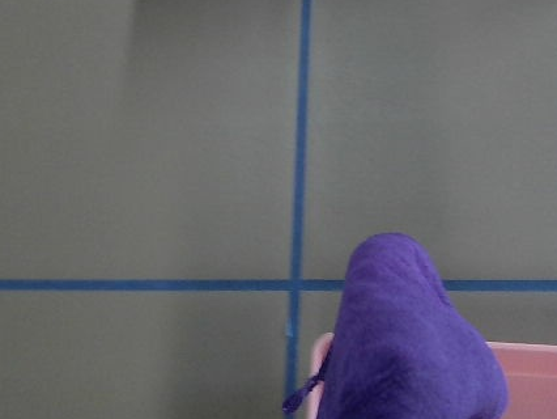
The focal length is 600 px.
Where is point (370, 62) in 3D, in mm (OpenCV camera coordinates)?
(94, -149, 603)

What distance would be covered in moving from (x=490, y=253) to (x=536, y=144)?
0.382 ft

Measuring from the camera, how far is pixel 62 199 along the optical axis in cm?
58.9

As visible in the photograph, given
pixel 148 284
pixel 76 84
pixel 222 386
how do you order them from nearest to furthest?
pixel 222 386 < pixel 148 284 < pixel 76 84

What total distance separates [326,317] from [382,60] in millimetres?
263

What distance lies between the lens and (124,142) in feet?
1.98

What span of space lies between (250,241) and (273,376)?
0.390 feet

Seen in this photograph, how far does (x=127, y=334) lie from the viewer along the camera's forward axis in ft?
1.77

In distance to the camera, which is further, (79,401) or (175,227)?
(175,227)

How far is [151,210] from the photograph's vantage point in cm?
57.6

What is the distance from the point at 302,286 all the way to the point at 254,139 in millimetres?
152

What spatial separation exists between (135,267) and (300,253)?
15.0 cm

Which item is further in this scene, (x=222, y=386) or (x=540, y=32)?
(x=540, y=32)

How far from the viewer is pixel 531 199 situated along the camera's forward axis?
53.8cm

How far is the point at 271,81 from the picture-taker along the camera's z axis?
60.8 cm

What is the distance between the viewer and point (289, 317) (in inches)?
20.80

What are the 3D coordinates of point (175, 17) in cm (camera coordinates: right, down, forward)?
(-11.1, -20.7, 64.7)

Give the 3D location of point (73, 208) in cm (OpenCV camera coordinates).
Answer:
(-19.4, -0.1, 58.4)

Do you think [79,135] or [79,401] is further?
[79,135]

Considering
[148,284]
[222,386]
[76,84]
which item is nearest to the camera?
[222,386]

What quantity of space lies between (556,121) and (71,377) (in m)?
0.49

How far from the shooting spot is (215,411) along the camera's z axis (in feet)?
1.68

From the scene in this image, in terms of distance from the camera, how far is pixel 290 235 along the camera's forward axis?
1.812 ft
